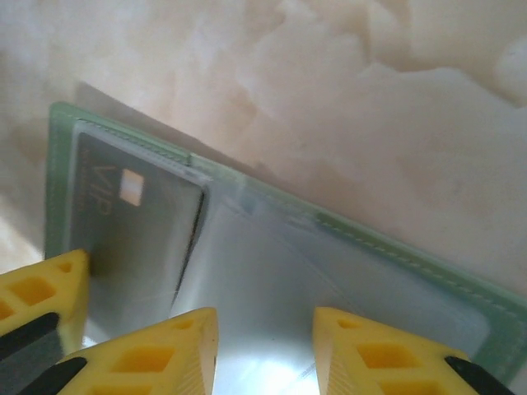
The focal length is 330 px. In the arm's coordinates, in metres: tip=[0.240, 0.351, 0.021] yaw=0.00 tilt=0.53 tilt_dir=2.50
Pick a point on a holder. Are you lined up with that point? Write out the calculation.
Holder: pixel (347, 238)
Spot straight below the gripper: (274, 314)
Gap right in the picture ≈ 0.020 m
Gap up in the picture ≈ 0.025 m
Picture right, in the arm's axes = (cos(yaw), sin(yaw)) = (cos(0.00), sin(0.00)) = (1.000, 0.000)
Picture up, in the arm's axes = (-sin(yaw), cos(yaw)) = (0.000, 1.000)
Move = gap right * picture right + gap up * picture up = 0.020 * (1.000, 0.000) + 0.025 * (0.000, 1.000) = (0.020, 0.025) m
Goal = tip + move = (0.240, 0.351) + (0.020, 0.025) = (0.260, 0.376) m
Length of the move = sqrt(0.020^2 + 0.025^2) = 0.032 m
Lined up (within 0.02 m)? 0.032 >= 0.02, so no
